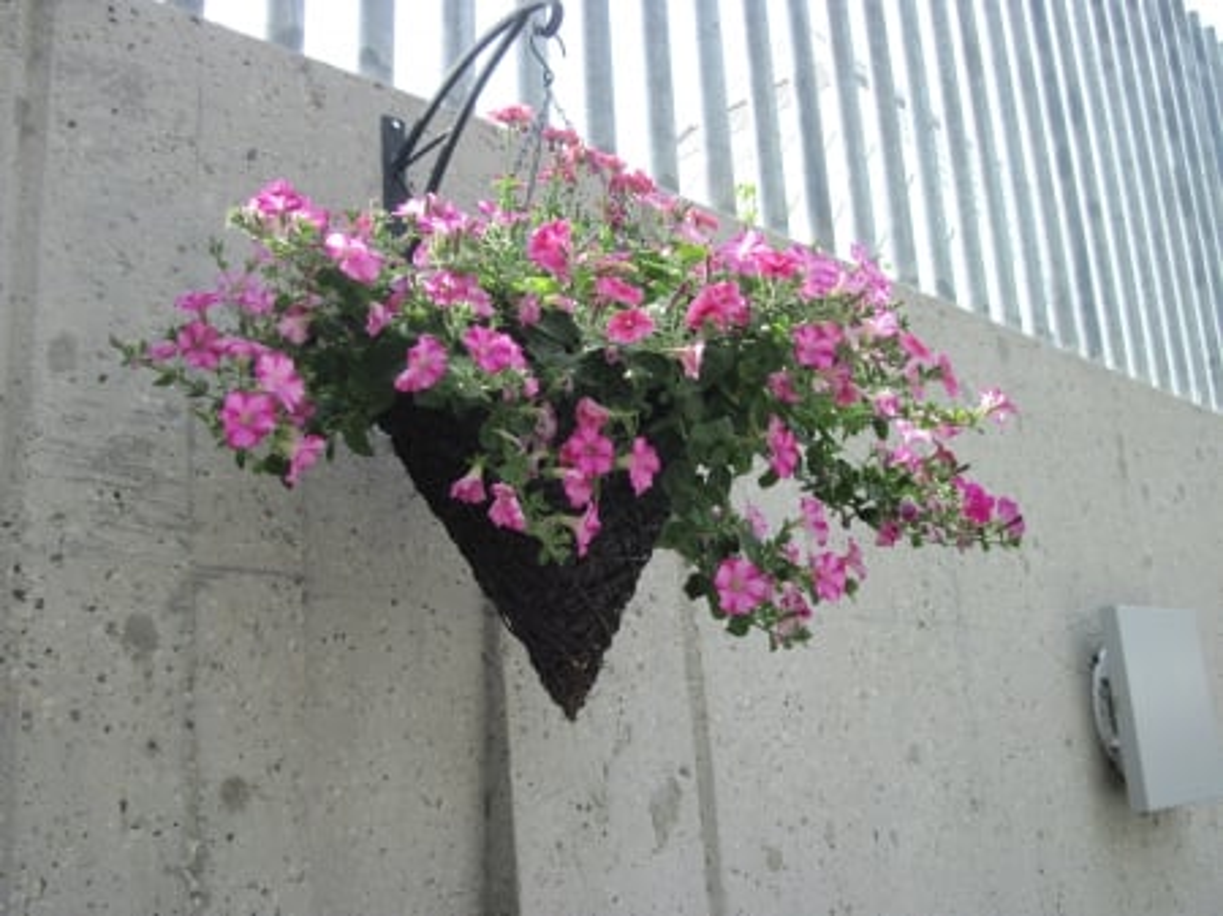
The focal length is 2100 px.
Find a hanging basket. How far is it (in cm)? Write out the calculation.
Pixel: (515, 558)
Edges: (395, 406), (612, 634)
Size in pixels = √((612 − 395)² + (634 − 406)²) = 315 px
Actual size ≈ 33.0 cm
Distance = focal length × actual size ÷ size in pixels = 2100 × 33.0 ÷ 315 = 220.0 cm
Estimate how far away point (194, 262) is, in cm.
238.7
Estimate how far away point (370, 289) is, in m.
2.099
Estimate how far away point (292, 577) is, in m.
2.379
